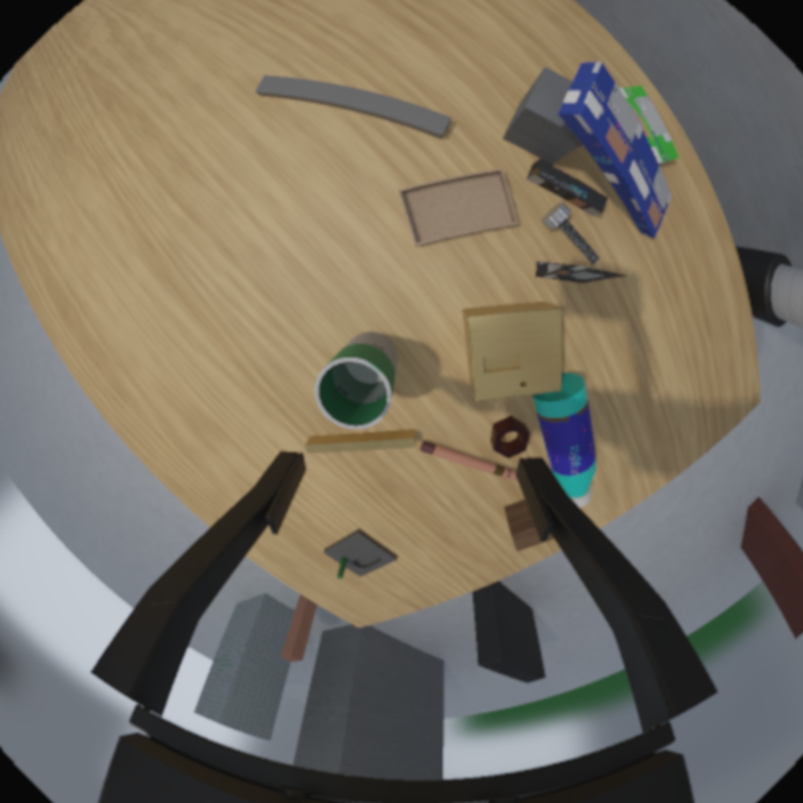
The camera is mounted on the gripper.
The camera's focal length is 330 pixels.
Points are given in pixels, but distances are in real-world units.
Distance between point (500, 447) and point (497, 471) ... 1.3 inches
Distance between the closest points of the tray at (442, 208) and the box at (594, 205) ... 0.8 inches
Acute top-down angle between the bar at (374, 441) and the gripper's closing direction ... 7°
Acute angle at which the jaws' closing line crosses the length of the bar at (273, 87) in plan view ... 23°
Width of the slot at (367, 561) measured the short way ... 0.9 inches
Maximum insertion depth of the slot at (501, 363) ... 0.2 inches
